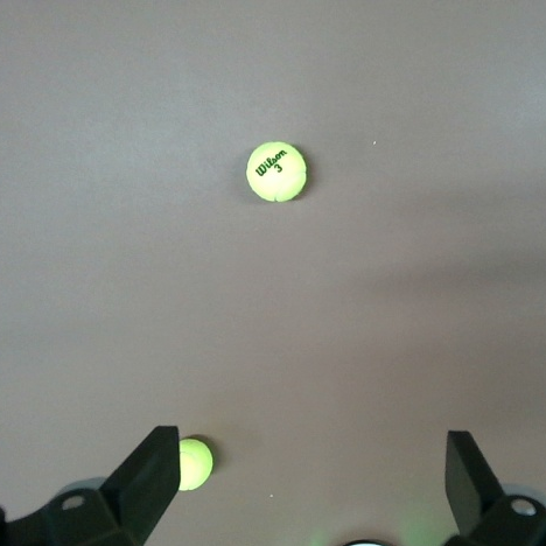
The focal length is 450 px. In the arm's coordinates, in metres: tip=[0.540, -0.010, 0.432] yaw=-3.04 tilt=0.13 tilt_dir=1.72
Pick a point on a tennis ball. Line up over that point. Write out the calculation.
Tennis ball: pixel (277, 169)
Where the gripper would land: (331, 260)
Gap right in the picture: about -0.057 m
Gap up in the picture: about 0.114 m
Picture right, in the arm's axes = (cos(yaw), sin(yaw)) = (cos(-3.04), sin(-3.04)) = (-0.995, -0.101)
Picture up, in the arm's axes = (-sin(yaw), cos(yaw)) = (0.101, -0.995)
Move = gap right * picture right + gap up * picture up = -0.057 * (-0.995, -0.101) + 0.114 * (0.101, -0.995) = (0.068, -0.108) m
Target = tip + move = (0.540, -0.010) + (0.068, -0.108) = (0.608, -0.118) m
Length of the move = sqrt(0.068^2 + (-0.108)^2) = 0.128 m
Lined up already (within 0.02 m)? 0.128 >= 0.02, so no
